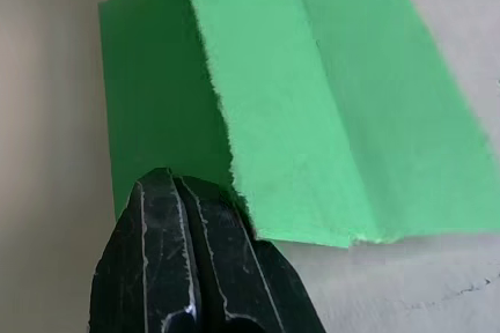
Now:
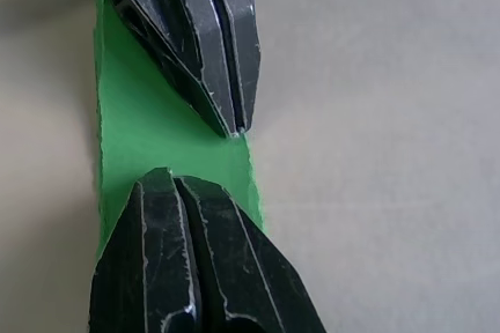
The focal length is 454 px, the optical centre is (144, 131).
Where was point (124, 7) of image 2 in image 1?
moved
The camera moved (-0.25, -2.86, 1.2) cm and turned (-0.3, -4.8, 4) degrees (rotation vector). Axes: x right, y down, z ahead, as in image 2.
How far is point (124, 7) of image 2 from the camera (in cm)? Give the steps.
Match in image 1: it moved, so can't triangulate
Depth by eye ≈ 10.4 cm
